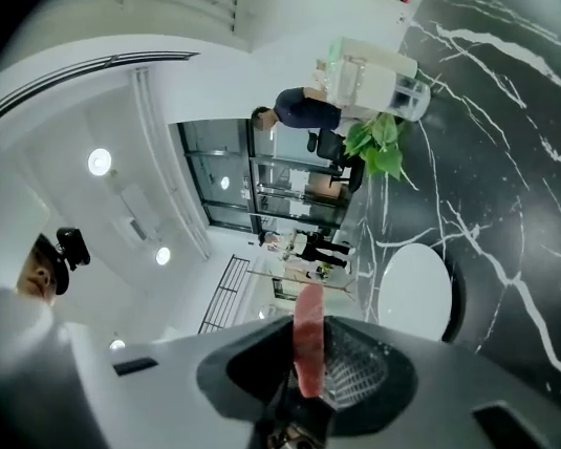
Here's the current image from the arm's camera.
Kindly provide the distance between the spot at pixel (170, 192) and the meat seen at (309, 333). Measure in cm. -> 504.4
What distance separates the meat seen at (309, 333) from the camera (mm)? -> 78
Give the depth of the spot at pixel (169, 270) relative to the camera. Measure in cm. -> 493.7
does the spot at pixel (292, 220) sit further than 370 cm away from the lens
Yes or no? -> yes
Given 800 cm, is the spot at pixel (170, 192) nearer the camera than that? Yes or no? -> yes
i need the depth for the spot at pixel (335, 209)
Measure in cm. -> 405.1
